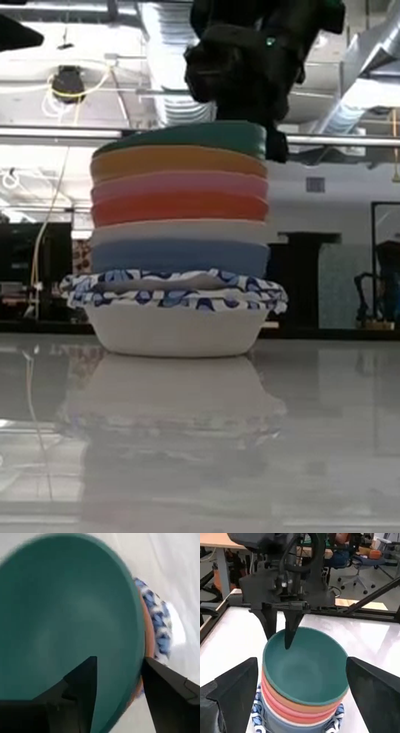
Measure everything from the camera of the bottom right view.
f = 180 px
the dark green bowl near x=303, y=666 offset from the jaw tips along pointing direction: 211 millimeters
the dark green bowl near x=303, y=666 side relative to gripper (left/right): Right
